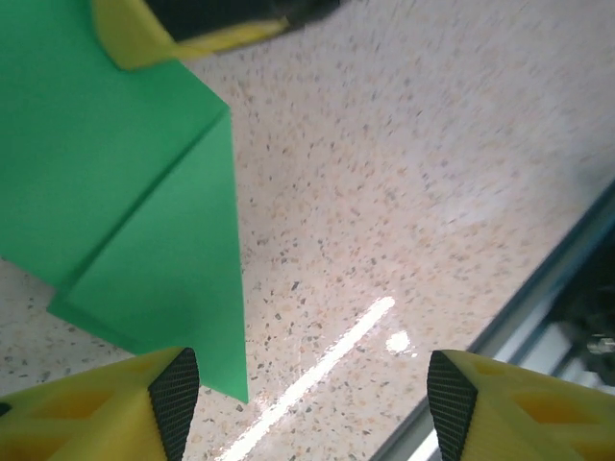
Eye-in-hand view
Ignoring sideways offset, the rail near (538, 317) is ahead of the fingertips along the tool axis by 0.13 meters.
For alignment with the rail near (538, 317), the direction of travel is right.
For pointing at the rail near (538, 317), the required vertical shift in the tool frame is down.
